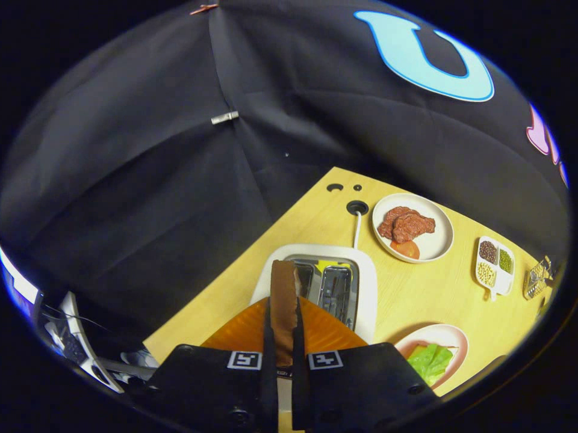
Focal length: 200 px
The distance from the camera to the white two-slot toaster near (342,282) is 0.185 metres.
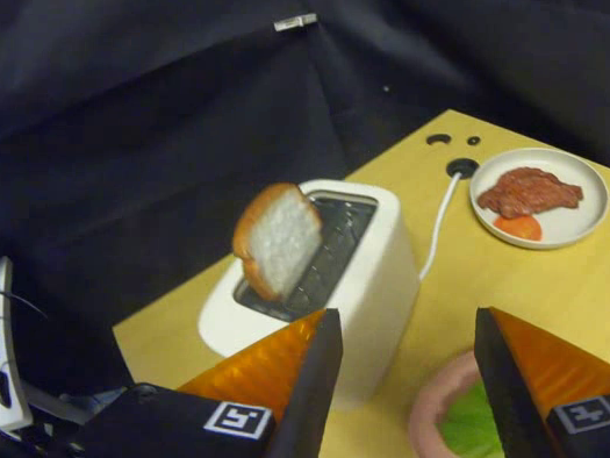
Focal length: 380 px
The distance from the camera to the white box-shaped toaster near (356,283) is 0.290 metres.
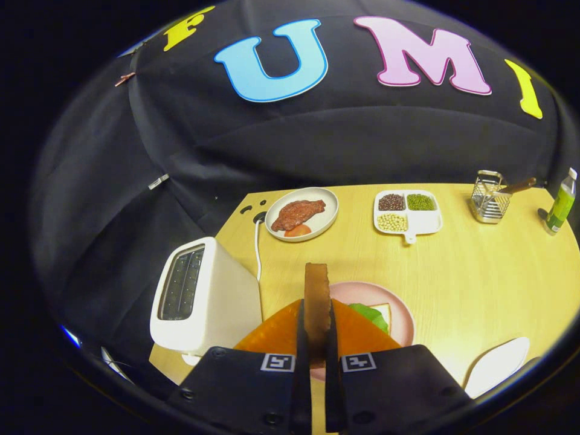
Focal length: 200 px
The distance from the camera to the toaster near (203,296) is 0.221 metres.
